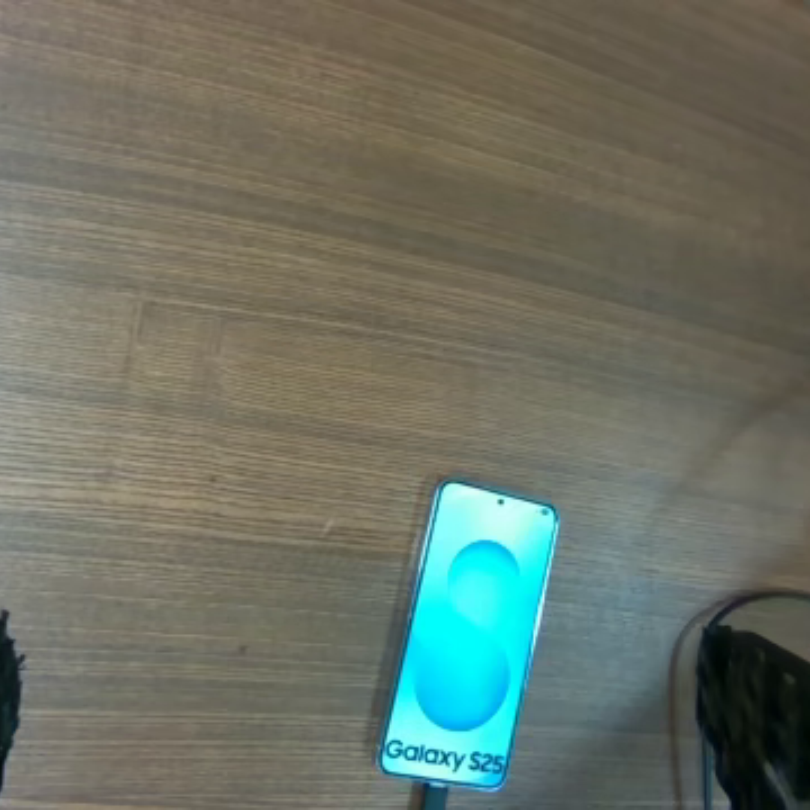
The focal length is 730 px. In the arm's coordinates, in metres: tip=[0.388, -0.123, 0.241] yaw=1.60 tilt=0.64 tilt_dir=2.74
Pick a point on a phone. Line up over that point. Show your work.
Phone: at (489, 543)
Going straight down, the gripper lands at: (206, 538)
Error right in the picture ≈ 0.141 m
Error up in the picture ≈ -0.003 m
Picture right, in the arm's axes = (cos(yaw), sin(yaw)) = (cos(1.60), sin(1.60)) = (-0.029, 1.000)
Picture up, in the arm's axes = (-sin(yaw), cos(yaw)) = (-1.000, -0.029)
Move = error right × picture right + error up × picture up = 0.141 × (-0.029, 1.000) + (-0.003) × (-1.000, -0.029) = (-0.001, 0.141) m
New position = tip + move = (0.388, -0.123) + (-0.001, 0.141) = (0.387, 0.018) m
Distance to move = √((-0.001)² + 0.141²) = 0.141 m
Already lined up (within 0.02 m)? 0.141 ≥ 0.02, so no
